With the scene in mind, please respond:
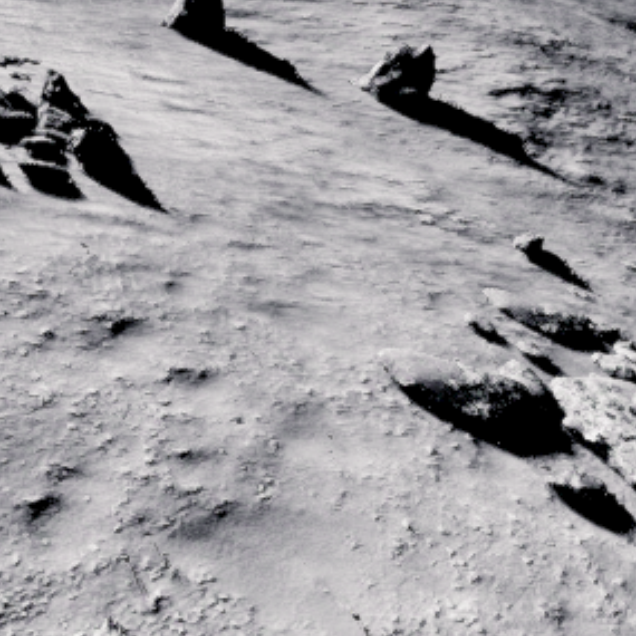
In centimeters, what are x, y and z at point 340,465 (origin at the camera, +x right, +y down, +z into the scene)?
(19, 138, 670)

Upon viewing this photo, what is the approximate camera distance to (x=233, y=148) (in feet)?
54.6

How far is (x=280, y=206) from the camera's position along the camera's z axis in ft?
45.0

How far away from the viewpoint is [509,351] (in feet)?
36.3

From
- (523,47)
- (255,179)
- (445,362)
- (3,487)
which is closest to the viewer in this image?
(3,487)

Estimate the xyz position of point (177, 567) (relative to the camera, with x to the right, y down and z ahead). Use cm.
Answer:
(-102, 179, 507)

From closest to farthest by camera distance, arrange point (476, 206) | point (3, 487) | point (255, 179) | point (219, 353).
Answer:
1. point (3, 487)
2. point (219, 353)
3. point (255, 179)
4. point (476, 206)

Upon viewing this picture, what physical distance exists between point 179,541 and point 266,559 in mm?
676

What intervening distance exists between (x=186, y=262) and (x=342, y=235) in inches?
174

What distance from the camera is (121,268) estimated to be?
349 inches

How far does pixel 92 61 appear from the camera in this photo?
69.4 ft

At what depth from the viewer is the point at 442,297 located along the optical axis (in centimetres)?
1219

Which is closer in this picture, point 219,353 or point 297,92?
point 219,353

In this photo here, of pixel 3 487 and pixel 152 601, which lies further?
pixel 3 487

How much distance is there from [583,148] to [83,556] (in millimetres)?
29053

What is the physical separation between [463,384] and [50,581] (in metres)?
5.32

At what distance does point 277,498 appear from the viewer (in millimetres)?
6027

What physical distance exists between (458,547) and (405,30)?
35.9 meters

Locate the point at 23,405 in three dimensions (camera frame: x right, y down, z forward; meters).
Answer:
(-2.51, 0.74, 5.94)

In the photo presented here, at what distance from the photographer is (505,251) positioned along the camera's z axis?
16867 millimetres

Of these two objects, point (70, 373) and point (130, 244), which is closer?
point (70, 373)

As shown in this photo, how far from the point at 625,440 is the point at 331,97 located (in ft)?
65.8

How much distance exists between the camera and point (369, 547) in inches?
232
